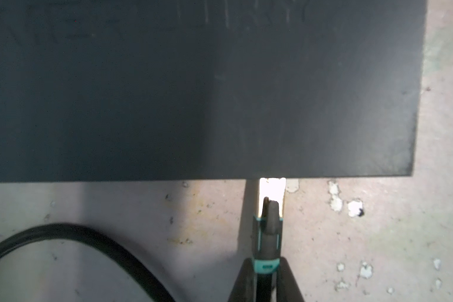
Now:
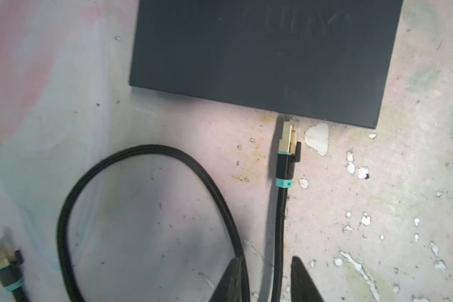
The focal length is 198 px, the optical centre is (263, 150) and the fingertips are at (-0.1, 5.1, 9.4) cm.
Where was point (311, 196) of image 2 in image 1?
[285, 250]
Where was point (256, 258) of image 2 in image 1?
out of view
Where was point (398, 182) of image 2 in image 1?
[406, 213]
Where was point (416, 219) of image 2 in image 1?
[436, 261]
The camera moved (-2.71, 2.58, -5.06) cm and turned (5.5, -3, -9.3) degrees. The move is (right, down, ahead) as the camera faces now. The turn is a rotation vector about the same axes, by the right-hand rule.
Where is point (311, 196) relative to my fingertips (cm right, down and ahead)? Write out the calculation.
Same point in image 1: (285, 250)
Lens distortion: small
Corrected for the turn = (285, 250) rotated by (-5.5, 3, 9.3) degrees = (278, 279)
Shift in y = 279 - 196 = 83 px
Pixels from centre = 279 - 150 = 129 px
Depth = (focal length * move down - pixels from centre * move ahead) / shift = (198 * 2.58 - 129 * (-5.06)) / 83 = (510.84 - (-652.74)) / 83 = 1163.58 / 83 = 14.0 cm
Right of the camera: about 3.4 cm
Down from the camera: about 3.0 cm
From the fingertips = (right, down, depth) - fingertips = (3.4, 3.0, 14.0) - (-0.1, 5.1, 9.4) = (3.5, -2.1, 4.6) cm
Is that point where the fingertips would close? no
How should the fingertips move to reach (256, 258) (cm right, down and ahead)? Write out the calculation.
Same point in image 1: out of view, so can't triangulate
Depth by eye: about 15.0 cm
Right of the camera: about -0.5 cm
Down from the camera: about 7.6 cm
From the fingertips = (right, down, depth) - fingertips = (-0.5, 7.6, 15.0) - (-0.1, 5.1, 9.4) = (-0.4, 2.5, 5.6) cm
Is that point where the fingertips would close? no
